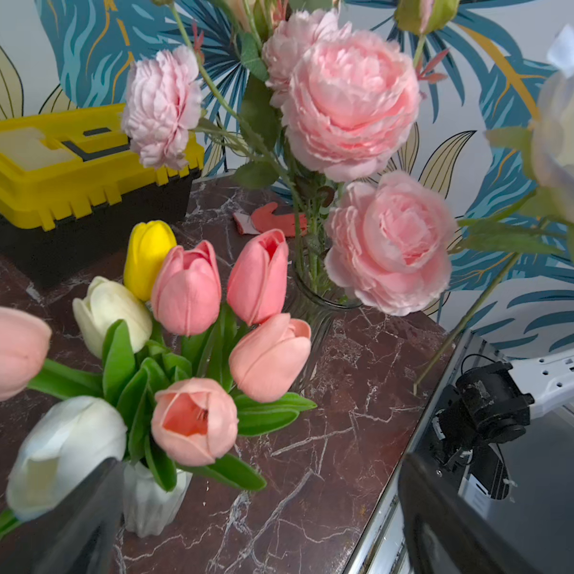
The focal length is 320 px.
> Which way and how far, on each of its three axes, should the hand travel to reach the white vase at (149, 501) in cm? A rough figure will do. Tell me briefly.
9 cm to the left, 17 cm down and 9 cm forward, relative to the hand.
